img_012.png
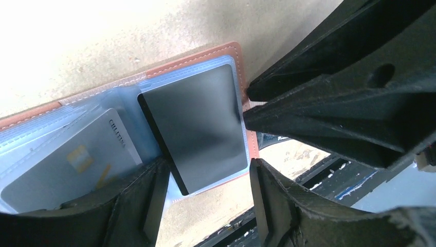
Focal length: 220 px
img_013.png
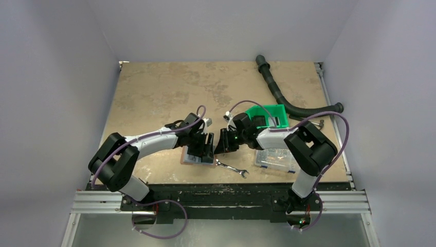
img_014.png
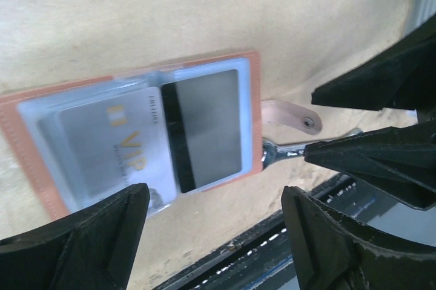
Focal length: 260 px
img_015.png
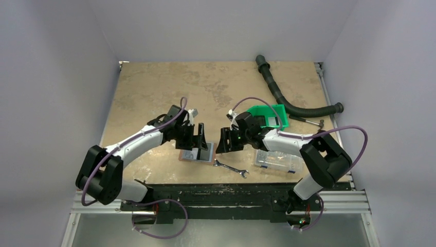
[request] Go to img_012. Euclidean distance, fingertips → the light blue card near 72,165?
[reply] 8 centimeters
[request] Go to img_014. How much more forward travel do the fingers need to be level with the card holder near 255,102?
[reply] 8 centimeters
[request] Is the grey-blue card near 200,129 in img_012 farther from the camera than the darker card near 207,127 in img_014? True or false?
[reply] False
